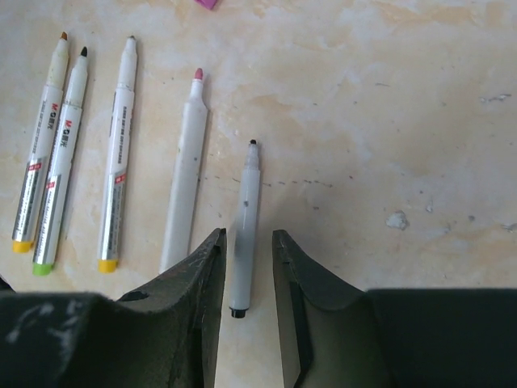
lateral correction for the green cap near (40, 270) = Left by 12.2 centimeters
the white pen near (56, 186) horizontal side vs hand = Left
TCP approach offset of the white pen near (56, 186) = 4.0 centimeters
